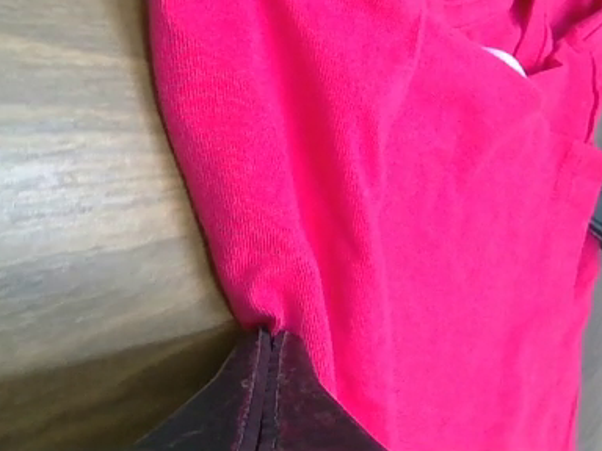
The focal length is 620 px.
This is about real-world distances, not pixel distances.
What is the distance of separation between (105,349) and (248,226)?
4.0cm

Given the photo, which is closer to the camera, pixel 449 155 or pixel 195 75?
pixel 195 75

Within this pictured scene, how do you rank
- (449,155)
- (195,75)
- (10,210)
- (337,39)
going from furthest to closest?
(449,155), (337,39), (195,75), (10,210)

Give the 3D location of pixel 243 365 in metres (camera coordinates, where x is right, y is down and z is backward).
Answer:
(-0.011, 0.026, -0.113)

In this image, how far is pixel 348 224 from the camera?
0.499 feet

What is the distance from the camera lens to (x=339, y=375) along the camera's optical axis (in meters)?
0.16

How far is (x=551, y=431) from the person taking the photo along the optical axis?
314 mm

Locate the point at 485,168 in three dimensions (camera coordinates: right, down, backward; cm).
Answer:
(6.6, -2.0, -22.3)

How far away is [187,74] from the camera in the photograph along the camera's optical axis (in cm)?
12.3

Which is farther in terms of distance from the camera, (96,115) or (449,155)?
(449,155)

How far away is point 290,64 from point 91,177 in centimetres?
5.6

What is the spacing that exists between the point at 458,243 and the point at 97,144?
0.466 ft

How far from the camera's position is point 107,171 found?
11.4cm

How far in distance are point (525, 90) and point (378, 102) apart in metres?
0.10

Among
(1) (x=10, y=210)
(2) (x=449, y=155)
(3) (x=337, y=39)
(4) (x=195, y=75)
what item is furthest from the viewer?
(2) (x=449, y=155)

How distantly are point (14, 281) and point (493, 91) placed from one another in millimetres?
174

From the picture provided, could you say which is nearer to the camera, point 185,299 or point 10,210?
point 10,210

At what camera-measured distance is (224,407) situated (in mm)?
92

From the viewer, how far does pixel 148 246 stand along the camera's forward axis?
0.12m

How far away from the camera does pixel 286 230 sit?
0.14m

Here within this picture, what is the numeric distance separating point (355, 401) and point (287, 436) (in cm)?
8.4

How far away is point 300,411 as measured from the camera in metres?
0.09

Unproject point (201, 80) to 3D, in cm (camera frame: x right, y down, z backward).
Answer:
(-2.0, -2.9, -12.5)
